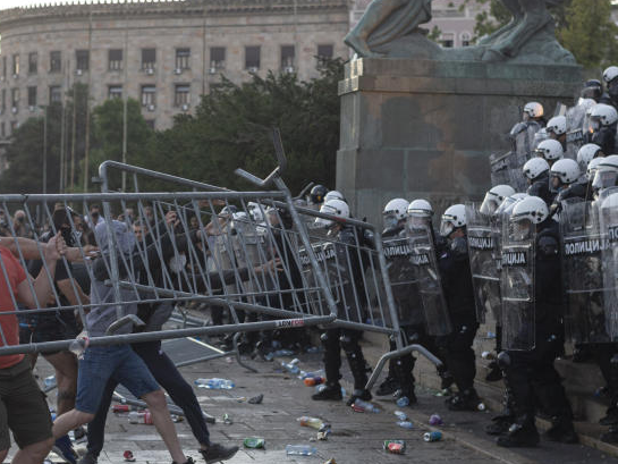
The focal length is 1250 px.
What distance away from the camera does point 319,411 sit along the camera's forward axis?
11.2 metres

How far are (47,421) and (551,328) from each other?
415 cm

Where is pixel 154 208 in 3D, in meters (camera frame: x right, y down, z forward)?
(-0.86, -0.13, 6.96)

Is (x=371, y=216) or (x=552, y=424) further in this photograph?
(x=371, y=216)

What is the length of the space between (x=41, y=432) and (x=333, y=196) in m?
7.78

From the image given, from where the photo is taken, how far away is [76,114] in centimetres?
6771

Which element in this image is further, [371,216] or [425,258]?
[371,216]

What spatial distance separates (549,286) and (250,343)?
7.75 metres

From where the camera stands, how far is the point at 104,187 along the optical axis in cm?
711

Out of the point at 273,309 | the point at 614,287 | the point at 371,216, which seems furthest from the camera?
the point at 371,216

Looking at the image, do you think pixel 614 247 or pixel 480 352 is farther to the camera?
pixel 480 352

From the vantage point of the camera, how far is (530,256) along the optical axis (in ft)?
29.1

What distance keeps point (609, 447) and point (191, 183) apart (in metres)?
3.57

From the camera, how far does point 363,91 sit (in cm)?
1483

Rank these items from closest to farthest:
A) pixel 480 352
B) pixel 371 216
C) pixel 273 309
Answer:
pixel 273 309
pixel 480 352
pixel 371 216

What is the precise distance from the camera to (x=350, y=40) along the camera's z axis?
49.3 feet

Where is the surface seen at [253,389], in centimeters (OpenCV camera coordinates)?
(-56, 159, 1269)

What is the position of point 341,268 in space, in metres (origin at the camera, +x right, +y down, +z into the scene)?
(0.26, 0.29, 9.92)

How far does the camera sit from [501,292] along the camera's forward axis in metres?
9.18

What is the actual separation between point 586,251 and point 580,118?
488cm

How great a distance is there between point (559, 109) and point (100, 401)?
8222mm

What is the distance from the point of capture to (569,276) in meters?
9.02

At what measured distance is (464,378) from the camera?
10.8 m
